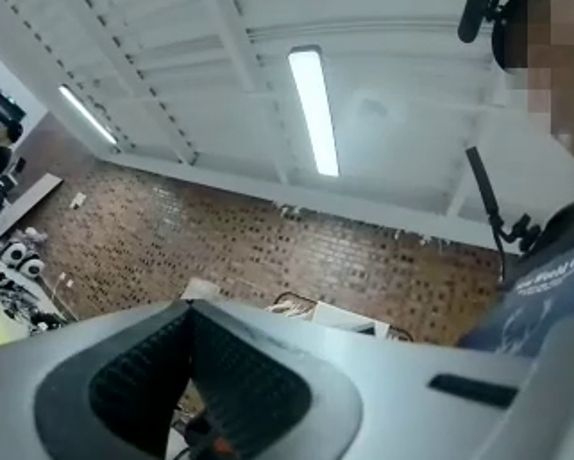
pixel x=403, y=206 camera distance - 2.738 metres
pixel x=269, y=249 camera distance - 2.790 metres
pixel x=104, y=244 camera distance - 3.148 metres
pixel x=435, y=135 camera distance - 2.073 metres
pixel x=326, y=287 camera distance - 2.553 metres
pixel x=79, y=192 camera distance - 3.677 metres
